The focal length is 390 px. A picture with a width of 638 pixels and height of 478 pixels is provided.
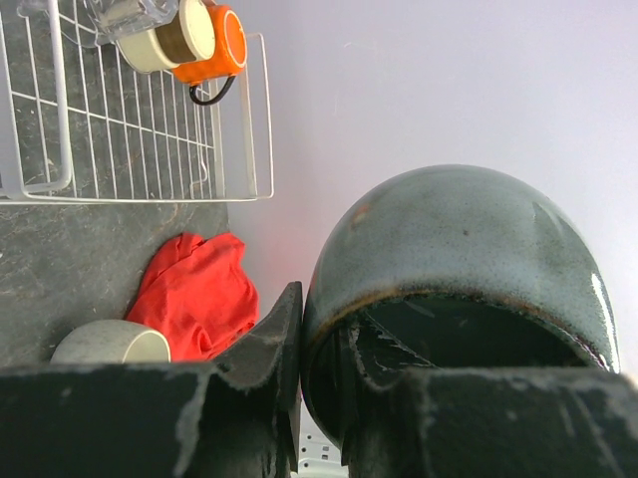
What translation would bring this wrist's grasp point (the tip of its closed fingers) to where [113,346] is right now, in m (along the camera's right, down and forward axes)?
(-0.190, 0.078, 0.200)

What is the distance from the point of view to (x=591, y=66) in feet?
2.142

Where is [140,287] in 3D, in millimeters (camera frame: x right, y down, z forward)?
(-238, 63, 497)

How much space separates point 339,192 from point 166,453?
0.758 metres

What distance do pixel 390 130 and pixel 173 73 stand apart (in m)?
0.395

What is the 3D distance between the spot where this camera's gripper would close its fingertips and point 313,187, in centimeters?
65.0

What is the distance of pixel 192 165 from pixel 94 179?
227 millimetres

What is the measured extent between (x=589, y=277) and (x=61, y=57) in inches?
11.14

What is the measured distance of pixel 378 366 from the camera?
0.243 ft

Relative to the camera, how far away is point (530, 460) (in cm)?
3.0

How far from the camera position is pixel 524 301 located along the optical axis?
8.5cm

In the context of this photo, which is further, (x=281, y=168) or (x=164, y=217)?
(x=281, y=168)

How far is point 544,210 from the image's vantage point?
10.5cm

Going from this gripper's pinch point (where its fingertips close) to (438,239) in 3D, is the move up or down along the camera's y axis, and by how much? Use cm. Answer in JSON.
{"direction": "up", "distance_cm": 1.9}

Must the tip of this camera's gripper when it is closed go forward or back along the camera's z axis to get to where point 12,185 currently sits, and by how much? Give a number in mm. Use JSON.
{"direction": "forward", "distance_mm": 83}

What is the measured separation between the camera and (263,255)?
83.6cm

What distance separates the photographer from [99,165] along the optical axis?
0.441 m

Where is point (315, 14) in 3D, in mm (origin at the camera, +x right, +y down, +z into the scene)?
(-18, -420, 723)

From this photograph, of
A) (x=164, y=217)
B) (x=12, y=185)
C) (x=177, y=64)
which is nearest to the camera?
(x=12, y=185)

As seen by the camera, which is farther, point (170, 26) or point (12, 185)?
point (170, 26)

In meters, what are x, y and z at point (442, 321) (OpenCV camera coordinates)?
(0.045, 0.032, 0.150)

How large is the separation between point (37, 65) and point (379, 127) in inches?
20.97

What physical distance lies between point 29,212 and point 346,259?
0.373 metres

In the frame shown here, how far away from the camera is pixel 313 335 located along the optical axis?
0.104 m

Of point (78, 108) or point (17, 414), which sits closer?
point (17, 414)

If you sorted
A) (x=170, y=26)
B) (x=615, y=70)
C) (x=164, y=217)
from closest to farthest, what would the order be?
1. (x=170, y=26)
2. (x=164, y=217)
3. (x=615, y=70)

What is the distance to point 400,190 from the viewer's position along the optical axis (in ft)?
0.364
